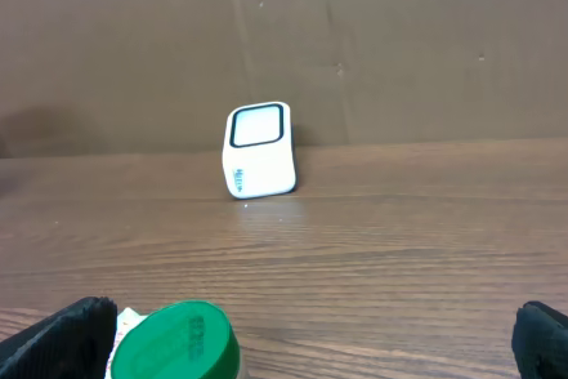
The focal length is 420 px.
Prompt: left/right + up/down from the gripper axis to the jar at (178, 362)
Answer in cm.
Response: Move the gripper 7 cm to the left and 11 cm down.

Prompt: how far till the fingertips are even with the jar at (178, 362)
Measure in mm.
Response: I'd say 83 mm.

